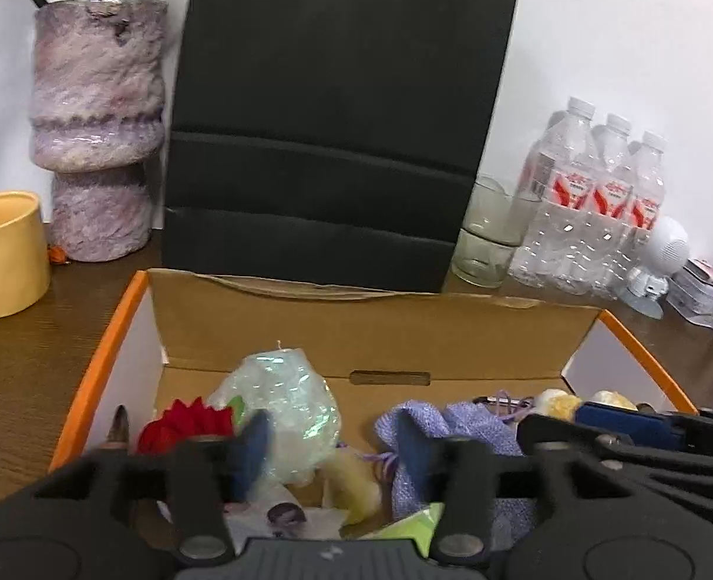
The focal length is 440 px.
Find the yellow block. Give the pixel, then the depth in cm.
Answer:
(353,485), 19.4 cm

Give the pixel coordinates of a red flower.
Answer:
(180,429)

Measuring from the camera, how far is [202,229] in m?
0.350

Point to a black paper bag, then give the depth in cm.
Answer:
(336, 111), 32.3 cm

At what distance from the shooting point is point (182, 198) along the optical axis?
1.098ft

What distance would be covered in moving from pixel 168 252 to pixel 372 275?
18.1 centimetres

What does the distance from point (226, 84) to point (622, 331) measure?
35.1 cm

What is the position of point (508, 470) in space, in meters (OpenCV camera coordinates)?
(0.034, 0.039, 0.086)

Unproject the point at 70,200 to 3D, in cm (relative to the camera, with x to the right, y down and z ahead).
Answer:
(-25.5, -8.4, 32.8)

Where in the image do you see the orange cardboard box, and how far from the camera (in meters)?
(377, 322), 0.275 meters

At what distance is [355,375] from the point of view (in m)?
0.292

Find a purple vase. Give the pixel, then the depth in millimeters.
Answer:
(97,111), 285 millimeters

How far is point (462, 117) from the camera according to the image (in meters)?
0.328

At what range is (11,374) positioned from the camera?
0.731ft

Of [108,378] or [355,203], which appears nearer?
[108,378]

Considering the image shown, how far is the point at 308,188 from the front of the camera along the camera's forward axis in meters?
0.350

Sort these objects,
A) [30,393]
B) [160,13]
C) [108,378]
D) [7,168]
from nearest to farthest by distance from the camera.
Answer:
[108,378] < [30,393] < [160,13] < [7,168]

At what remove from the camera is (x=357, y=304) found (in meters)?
0.265

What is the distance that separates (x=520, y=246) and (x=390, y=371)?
257mm

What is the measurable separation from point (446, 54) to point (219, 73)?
17.5 centimetres

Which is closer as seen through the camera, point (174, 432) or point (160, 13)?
point (174, 432)

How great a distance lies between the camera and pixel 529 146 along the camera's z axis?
46.8 centimetres
